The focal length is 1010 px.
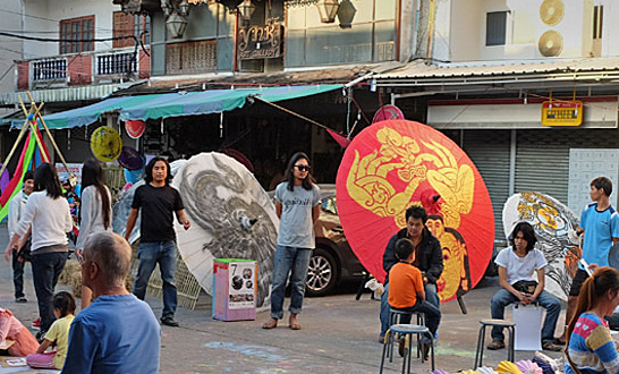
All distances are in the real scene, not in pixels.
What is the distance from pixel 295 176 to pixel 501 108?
688 cm

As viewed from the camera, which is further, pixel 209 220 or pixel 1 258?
pixel 1 258

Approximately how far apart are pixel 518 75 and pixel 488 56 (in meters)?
4.33

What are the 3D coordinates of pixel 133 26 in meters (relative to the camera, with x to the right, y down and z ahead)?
(-4.61, -4.18, 26.83)

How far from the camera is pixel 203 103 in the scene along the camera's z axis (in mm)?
17452

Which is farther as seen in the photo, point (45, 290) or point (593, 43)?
point (593, 43)

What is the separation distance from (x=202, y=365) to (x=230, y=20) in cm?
1501

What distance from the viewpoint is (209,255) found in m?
11.7

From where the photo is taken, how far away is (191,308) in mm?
12096

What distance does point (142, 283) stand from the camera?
10.6 meters

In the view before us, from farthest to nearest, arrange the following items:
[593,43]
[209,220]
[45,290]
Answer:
1. [593,43]
2. [209,220]
3. [45,290]

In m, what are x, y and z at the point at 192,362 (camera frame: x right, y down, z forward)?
(-1.03, 1.54, 8.84)

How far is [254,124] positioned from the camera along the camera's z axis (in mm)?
22237

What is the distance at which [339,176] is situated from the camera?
31.5 ft

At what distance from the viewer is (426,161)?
993 centimetres

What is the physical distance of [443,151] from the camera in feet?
33.3

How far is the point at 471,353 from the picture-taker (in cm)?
958

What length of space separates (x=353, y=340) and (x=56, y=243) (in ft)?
10.1

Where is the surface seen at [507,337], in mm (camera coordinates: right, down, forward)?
(2002, 1518, 10062)

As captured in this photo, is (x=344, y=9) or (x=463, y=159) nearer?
(x=463, y=159)

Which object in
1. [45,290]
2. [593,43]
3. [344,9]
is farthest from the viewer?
[344,9]

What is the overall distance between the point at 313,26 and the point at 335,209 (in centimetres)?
732

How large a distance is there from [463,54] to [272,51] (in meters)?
4.65
